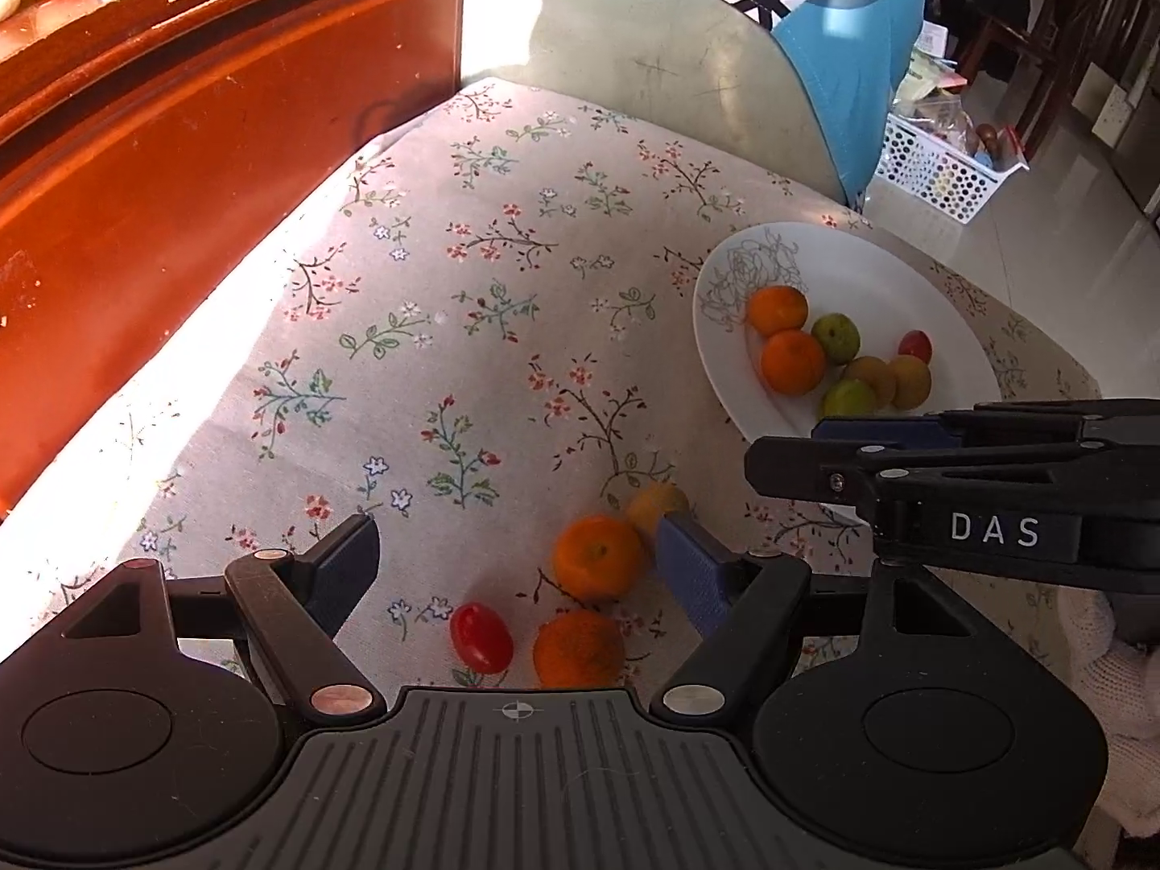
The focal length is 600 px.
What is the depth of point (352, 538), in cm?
13.0
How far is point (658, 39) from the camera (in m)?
0.365
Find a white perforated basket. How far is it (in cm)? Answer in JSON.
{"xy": [937, 170], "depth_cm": 99.4}
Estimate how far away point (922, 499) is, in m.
0.105
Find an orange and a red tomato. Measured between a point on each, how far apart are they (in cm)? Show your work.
Orange: pixel (595, 556), depth: about 20.6 cm
Red tomato: pixel (482, 637), depth: about 19.3 cm
Offset across the image: about 4.7 cm
Depth offset = 20.6 - 19.3 = 1.3 cm
Distance = sqrt(offset across the image^2 + depth offset^2) = sqrt(4.7^2 + 1.3^2) = 4.9 cm
